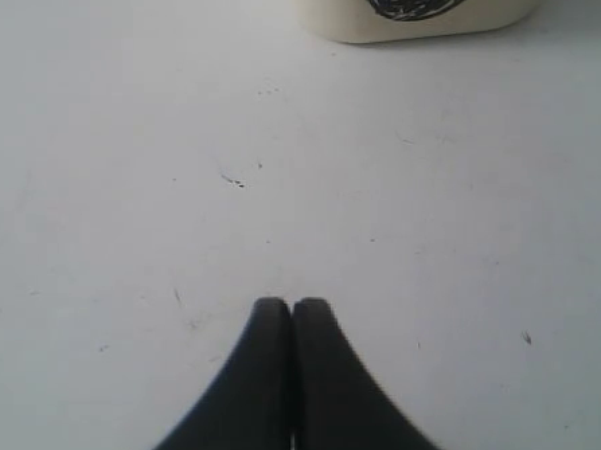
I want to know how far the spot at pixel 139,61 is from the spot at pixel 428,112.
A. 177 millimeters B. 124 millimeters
A. 177 millimeters
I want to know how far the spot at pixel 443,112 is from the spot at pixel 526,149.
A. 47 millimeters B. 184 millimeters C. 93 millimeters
A. 47 millimeters
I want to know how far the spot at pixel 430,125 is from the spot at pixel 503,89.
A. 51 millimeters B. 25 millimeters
A. 51 millimeters
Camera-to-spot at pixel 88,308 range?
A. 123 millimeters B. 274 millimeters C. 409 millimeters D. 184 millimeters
B. 274 millimeters
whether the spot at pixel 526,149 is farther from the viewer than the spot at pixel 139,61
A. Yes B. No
B. No
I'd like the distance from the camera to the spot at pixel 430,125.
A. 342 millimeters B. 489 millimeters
A. 342 millimeters
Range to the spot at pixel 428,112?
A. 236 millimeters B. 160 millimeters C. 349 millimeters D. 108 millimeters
C. 349 millimeters
